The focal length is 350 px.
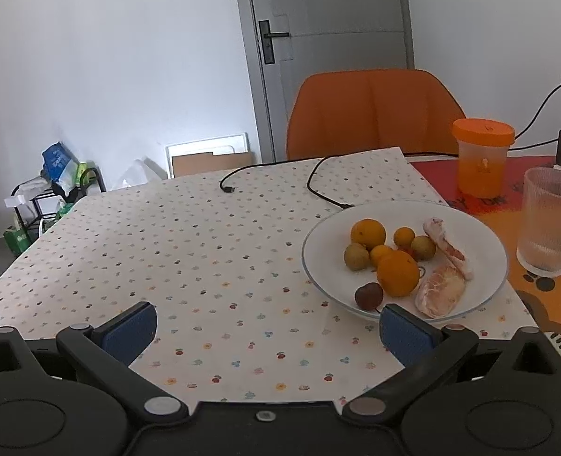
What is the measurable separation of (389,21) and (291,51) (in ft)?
1.793

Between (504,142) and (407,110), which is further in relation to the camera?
(407,110)

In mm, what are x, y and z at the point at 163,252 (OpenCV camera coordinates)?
(-153, 32, 440)

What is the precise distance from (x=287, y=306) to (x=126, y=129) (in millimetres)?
1803

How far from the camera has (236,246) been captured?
42.5 cm

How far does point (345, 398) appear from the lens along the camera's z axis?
227 millimetres

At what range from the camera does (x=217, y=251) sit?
0.424 metres

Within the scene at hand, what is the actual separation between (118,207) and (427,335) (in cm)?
61.8

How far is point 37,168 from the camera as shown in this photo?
6.083 feet

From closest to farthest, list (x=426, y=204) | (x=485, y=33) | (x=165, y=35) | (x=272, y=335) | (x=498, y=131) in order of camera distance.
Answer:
(x=272, y=335) → (x=426, y=204) → (x=498, y=131) → (x=485, y=33) → (x=165, y=35)

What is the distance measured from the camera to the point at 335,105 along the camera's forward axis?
0.806 metres

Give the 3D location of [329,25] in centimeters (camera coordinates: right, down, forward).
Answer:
(25.4, -100.2, 152.4)

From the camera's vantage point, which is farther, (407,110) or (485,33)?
(485,33)

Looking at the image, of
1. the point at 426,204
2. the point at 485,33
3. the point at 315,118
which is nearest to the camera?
the point at 426,204

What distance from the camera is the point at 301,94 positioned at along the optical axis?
800 millimetres

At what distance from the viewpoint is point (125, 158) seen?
185.2 cm

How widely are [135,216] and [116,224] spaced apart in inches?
1.43

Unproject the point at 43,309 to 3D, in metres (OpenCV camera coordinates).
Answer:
(-0.289, 0.102, 0.348)

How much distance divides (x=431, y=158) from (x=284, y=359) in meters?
0.538

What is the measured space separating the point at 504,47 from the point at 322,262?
102.4 cm

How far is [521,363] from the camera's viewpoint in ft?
0.227

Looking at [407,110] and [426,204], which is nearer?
[426,204]

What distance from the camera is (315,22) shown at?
59.66 inches
